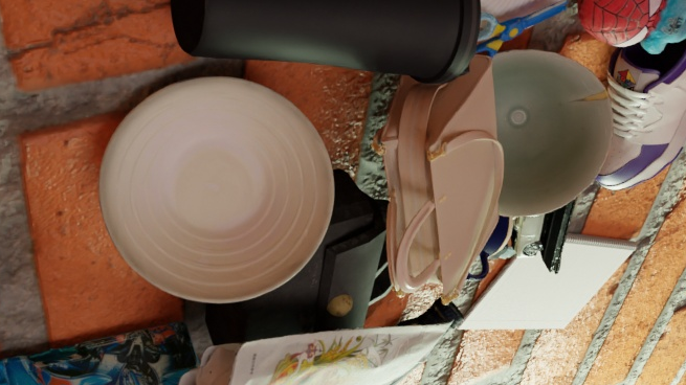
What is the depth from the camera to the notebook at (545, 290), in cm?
131.1
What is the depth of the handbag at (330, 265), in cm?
92.2
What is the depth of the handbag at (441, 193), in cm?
82.7
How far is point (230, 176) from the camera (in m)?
0.736
